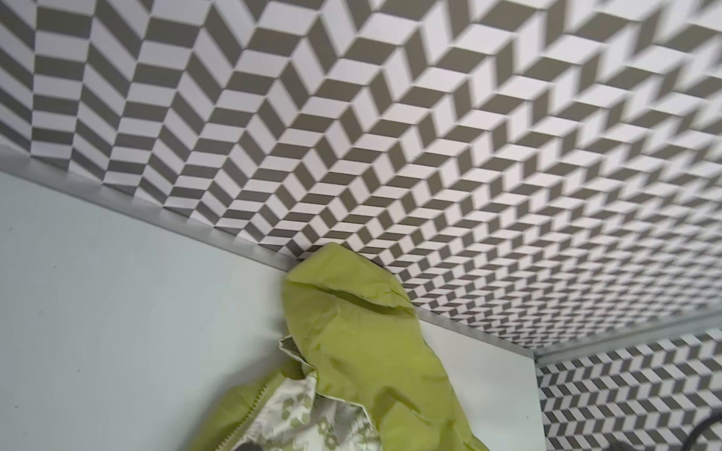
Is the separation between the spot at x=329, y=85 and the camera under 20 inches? Yes
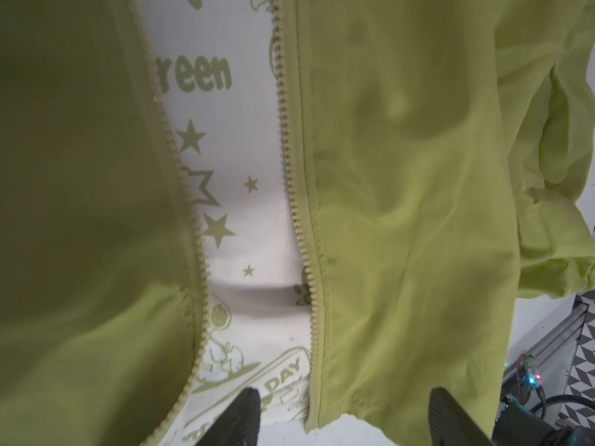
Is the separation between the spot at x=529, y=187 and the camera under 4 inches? No
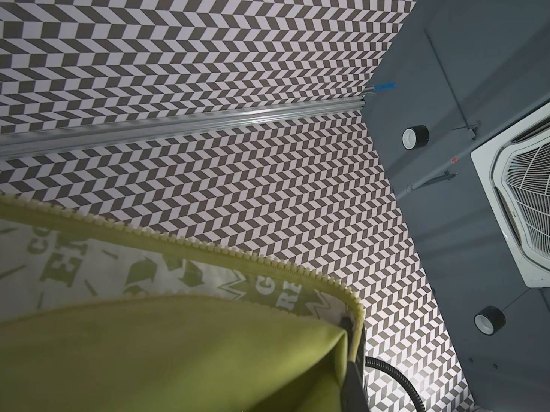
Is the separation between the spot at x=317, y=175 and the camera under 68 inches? Yes
